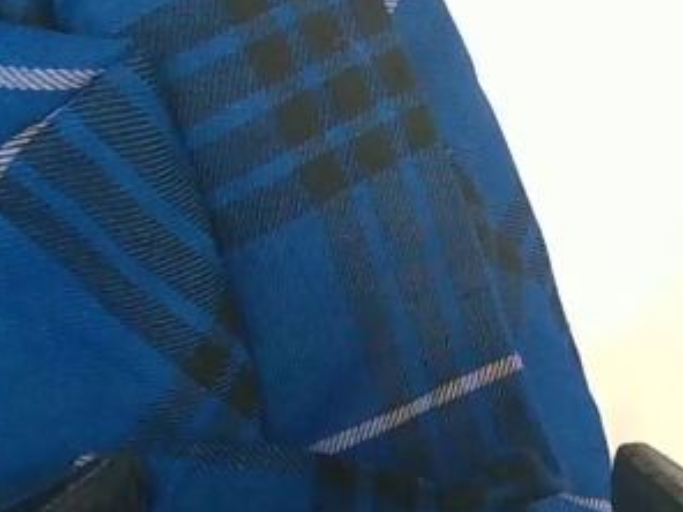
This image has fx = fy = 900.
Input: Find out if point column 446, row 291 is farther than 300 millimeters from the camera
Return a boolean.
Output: false
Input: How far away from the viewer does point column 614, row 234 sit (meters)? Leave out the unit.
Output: 0.226
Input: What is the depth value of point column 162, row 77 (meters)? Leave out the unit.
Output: 0.148
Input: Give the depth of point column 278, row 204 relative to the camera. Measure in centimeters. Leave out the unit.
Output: 15.5
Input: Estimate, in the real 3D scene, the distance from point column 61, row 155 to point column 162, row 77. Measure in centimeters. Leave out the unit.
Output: 2.1
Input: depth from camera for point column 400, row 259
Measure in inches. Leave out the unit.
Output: 6.3
